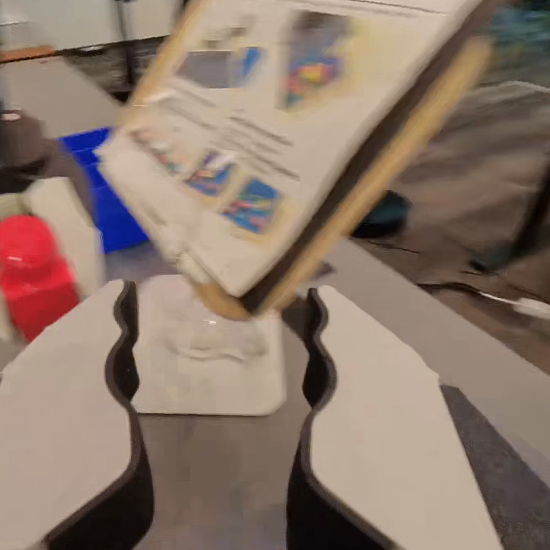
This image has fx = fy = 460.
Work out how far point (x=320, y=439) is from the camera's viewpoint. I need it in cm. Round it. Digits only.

8

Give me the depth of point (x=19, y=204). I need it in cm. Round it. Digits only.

26

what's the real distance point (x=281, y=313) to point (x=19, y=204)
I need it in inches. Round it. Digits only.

13

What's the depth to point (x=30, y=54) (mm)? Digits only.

1804

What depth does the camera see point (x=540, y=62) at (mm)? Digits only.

4728

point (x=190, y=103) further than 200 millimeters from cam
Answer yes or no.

Yes

